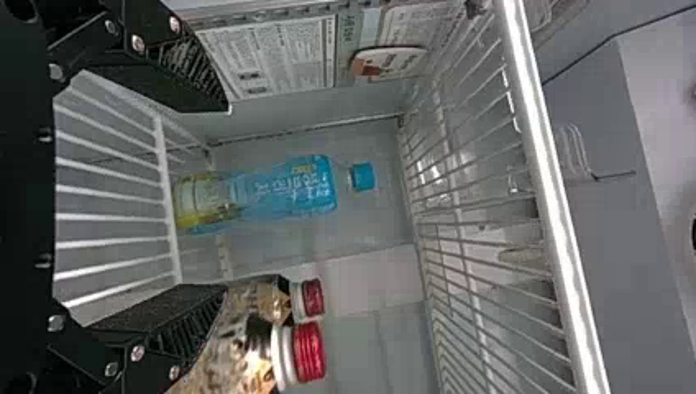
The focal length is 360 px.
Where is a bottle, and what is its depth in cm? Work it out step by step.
Pixel: (291, 191)
Endpoints: (174, 208), (373, 175)
Span in the image = √((373 - 174)² + (208 - 175)²) = 202 px
Physical span ≈ 20.0 cm
Depth = focal length × physical span / span in the image = 360 × 20.0 / 202 = 35.6 cm
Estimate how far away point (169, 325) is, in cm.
12.6
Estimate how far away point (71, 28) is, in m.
0.095
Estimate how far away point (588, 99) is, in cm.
41.9
